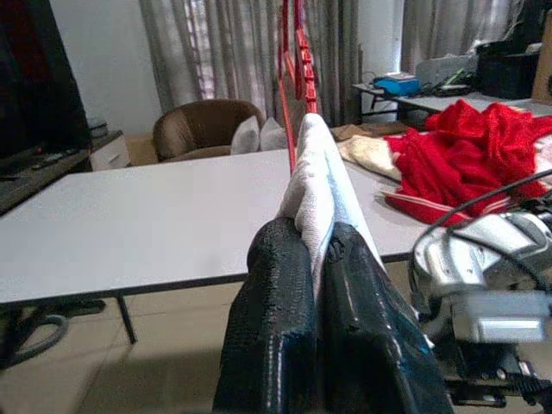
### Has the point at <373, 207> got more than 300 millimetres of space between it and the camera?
Yes

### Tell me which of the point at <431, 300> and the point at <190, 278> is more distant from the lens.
The point at <190, 278>

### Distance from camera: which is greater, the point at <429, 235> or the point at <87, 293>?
The point at <87, 293>

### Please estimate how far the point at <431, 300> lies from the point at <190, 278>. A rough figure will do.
375 millimetres

